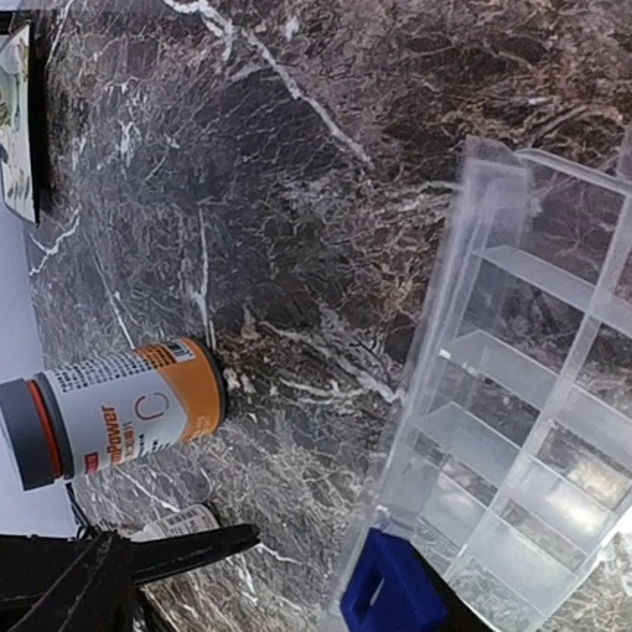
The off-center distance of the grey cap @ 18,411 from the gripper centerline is 0.097 m to the left.
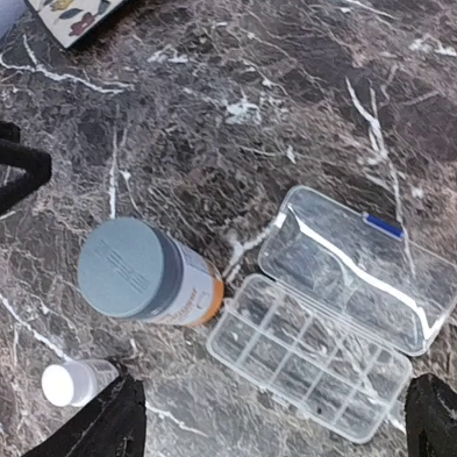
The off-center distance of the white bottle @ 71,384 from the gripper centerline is 0.131 m to the left.
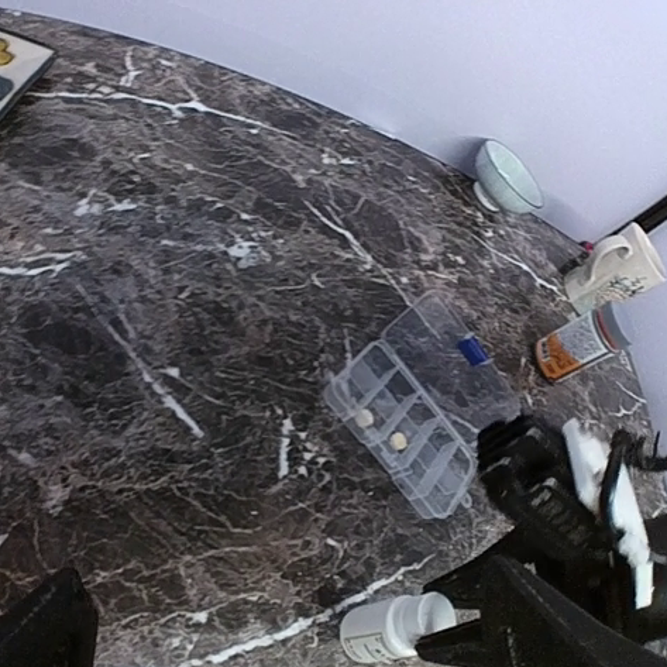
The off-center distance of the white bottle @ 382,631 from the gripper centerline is 0.049 m to the right.
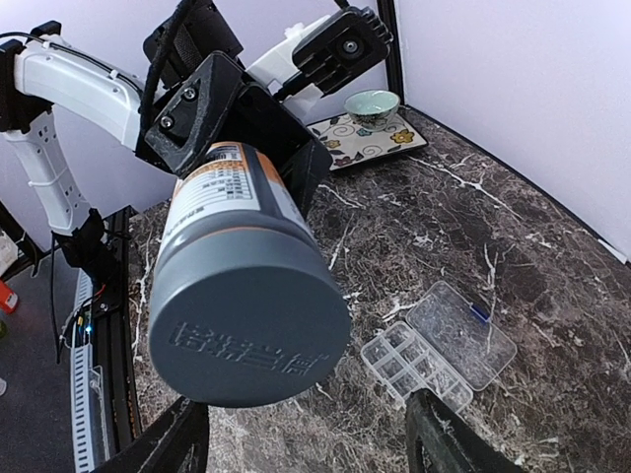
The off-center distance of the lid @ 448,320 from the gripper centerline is 0.171 m to the right.
